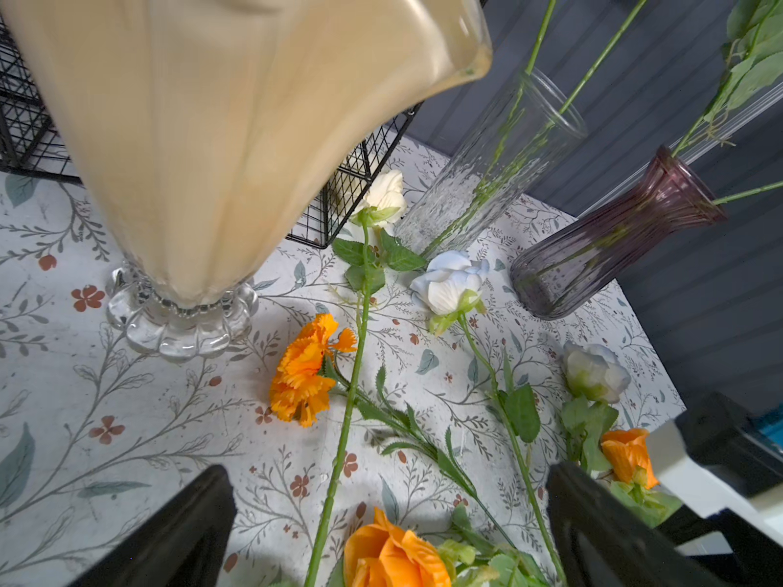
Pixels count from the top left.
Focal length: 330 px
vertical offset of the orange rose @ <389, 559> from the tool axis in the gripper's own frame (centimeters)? 11.3 centimeters down
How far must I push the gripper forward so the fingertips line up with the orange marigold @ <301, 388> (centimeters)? 10.0 centimeters
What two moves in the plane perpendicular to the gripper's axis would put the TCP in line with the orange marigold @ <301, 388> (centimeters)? 5.5 centimeters left / 5.8 centimeters down
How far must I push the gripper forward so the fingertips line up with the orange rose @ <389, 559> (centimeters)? 3.6 centimeters
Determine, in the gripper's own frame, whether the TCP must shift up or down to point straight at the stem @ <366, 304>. Down
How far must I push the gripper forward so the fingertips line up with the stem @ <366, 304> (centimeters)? 19.7 centimeters
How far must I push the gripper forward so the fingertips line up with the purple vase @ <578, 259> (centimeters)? 32.6 centimeters
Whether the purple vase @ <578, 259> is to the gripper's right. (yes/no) Yes
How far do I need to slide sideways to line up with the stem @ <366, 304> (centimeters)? 1.9 centimeters left
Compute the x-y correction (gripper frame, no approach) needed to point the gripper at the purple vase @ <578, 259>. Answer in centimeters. 24.2 centimeters right / 6.4 centimeters down
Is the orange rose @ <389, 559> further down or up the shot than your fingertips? Down
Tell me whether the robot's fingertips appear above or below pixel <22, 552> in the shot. Above
